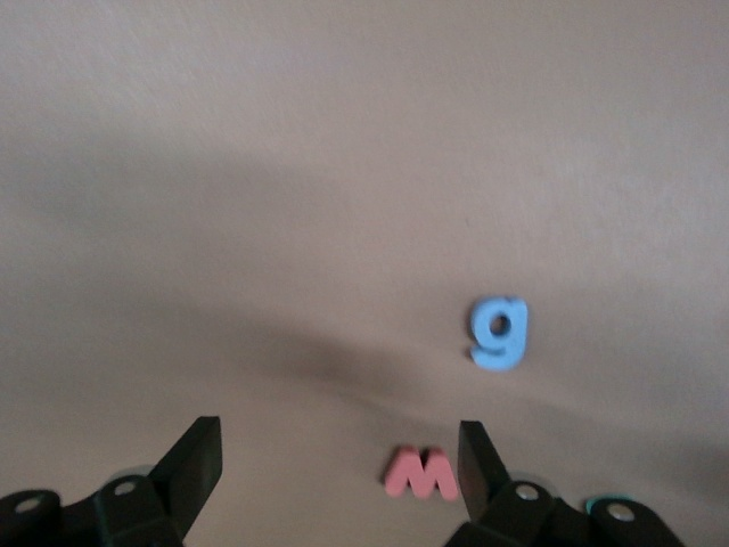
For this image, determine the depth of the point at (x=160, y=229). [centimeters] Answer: About 20.5 cm from the camera.
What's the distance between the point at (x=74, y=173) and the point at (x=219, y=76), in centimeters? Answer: I get 8.1 cm.
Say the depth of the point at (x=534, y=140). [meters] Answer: I'd estimate 0.190 m.
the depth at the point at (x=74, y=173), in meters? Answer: Somewhere near 0.201 m.
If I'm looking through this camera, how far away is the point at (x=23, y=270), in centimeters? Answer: Its depth is about 21.1 cm.
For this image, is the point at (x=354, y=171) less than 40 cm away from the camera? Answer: yes
